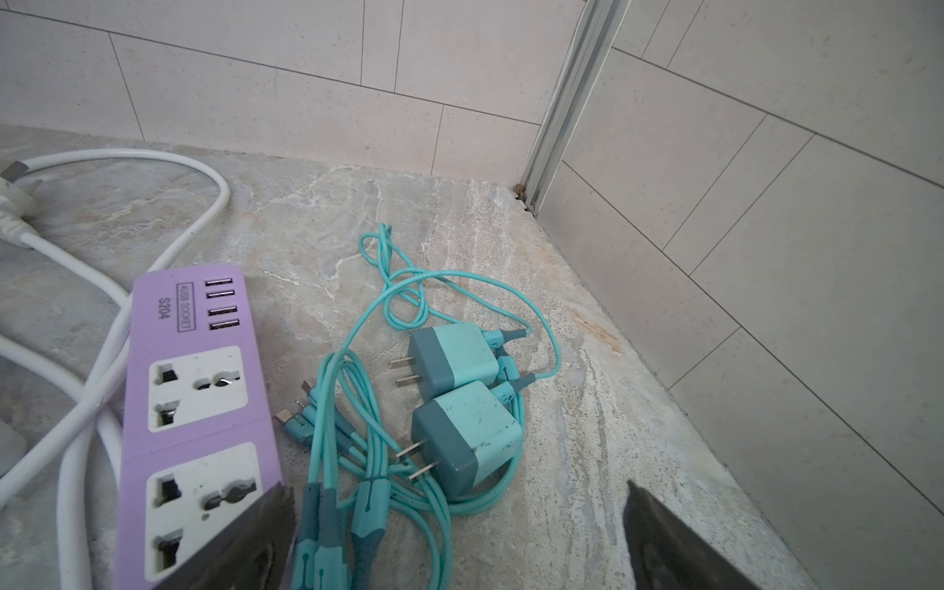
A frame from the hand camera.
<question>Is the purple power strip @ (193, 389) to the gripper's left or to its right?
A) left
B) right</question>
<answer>A</answer>
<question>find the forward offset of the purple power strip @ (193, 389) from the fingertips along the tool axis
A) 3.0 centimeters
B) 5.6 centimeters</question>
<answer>B</answer>
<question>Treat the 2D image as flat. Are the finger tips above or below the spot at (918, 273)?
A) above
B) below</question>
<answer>B</answer>
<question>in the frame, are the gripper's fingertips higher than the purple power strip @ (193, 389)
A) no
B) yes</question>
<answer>A</answer>
